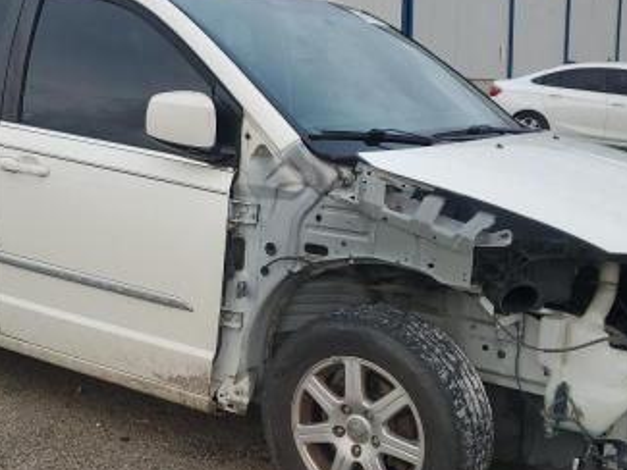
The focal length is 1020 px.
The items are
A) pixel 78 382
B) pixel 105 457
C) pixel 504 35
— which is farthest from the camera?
pixel 504 35

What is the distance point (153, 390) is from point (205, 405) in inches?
9.1

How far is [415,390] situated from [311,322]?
1.57 feet

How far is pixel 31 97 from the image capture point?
13.2ft

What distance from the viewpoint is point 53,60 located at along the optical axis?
13.1 feet

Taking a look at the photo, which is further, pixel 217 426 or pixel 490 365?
pixel 217 426

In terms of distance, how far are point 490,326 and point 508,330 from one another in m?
0.07

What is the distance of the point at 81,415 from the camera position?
430cm

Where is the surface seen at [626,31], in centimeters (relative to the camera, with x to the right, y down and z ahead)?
(1086, -710, 3680)

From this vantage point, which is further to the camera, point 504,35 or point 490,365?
point 504,35

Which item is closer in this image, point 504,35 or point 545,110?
point 545,110

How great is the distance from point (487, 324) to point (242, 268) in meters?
0.84

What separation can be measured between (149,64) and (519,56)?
25.0 m

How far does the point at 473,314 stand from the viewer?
3.34 m

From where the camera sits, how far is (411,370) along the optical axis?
10.2 feet

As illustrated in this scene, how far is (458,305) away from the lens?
3.38 metres

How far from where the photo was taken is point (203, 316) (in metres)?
3.54

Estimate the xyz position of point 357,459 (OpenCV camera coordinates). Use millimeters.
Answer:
(142, 727, 3319)

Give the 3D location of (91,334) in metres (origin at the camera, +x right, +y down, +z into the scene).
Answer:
(-0.85, 0.38, 3.84)

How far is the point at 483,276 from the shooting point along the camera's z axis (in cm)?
317

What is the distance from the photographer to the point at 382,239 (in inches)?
129

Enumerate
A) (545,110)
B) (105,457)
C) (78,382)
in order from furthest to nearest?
(545,110) → (78,382) → (105,457)

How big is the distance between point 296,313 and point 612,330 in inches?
42.0
